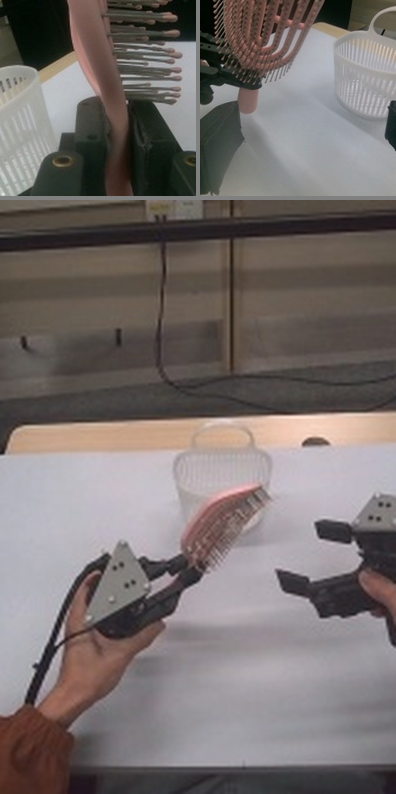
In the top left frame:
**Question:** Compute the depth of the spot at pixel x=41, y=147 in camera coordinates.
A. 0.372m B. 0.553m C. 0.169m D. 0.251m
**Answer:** D.

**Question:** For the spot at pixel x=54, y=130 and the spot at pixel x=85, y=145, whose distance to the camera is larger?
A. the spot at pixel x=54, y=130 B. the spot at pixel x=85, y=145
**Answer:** A.

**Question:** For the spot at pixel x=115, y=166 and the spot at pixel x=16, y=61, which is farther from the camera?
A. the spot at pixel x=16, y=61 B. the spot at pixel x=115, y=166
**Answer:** A.

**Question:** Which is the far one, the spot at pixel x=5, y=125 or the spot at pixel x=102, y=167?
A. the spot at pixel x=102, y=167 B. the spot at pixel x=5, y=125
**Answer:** B.

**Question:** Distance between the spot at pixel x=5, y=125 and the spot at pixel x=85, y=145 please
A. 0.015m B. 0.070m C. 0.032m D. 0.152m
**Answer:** D.

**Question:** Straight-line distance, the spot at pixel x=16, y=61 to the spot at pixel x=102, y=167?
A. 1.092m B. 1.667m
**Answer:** B.

